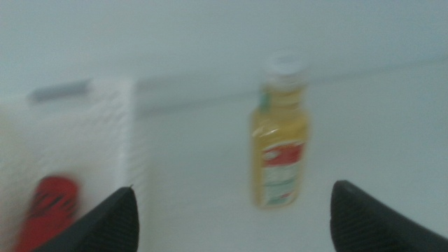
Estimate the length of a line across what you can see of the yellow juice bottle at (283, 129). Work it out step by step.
Actual size: about 5.8 cm
Endpoints: (251, 129), (308, 129)
Size in pixels = 308 - 251 = 57 px
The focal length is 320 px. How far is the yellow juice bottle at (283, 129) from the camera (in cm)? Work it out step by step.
Depth = focal length * actual size / size in pixels = 320 * 5.8 / 57 = 32.6 cm
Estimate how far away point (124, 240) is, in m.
0.103
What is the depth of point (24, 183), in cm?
42.9
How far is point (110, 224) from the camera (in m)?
0.093
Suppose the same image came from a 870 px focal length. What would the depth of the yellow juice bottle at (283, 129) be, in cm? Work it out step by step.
Depth = focal length * actual size / size in pixels = 870 * 5.8 / 57 = 88.5 cm
